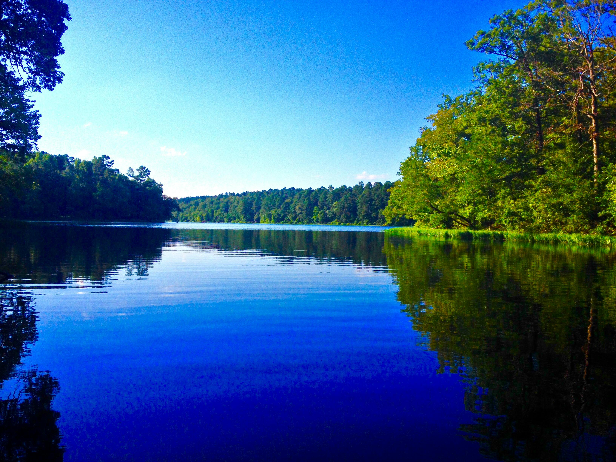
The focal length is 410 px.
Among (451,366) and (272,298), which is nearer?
(451,366)

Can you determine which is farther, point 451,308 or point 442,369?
point 451,308

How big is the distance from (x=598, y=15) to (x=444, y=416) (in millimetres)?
37604

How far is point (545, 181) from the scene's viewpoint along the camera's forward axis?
118ft

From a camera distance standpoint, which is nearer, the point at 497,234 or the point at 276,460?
the point at 276,460

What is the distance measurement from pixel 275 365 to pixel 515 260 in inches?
681

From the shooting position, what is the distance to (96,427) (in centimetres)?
364

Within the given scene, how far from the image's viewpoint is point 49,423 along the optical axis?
365cm

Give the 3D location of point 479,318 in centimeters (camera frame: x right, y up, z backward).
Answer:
(324, -165, -778)

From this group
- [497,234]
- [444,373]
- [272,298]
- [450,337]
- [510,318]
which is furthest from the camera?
[497,234]

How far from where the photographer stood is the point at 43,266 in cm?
1471

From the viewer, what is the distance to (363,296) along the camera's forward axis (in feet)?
34.4

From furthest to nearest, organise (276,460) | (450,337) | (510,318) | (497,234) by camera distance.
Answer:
(497,234) > (510,318) > (450,337) > (276,460)

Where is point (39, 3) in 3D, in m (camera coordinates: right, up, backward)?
(-12.03, 10.20, -18.50)

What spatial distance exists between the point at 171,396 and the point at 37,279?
9.91 m

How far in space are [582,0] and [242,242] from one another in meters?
32.0

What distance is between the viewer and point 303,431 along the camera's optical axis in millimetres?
3617

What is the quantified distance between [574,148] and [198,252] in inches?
1241

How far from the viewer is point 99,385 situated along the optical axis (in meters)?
4.49

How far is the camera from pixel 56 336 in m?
6.30

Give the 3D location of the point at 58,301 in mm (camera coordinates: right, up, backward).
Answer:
(-5394, -1527, -8945)

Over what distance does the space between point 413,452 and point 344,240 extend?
125 feet

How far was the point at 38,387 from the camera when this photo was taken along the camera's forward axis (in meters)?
4.36
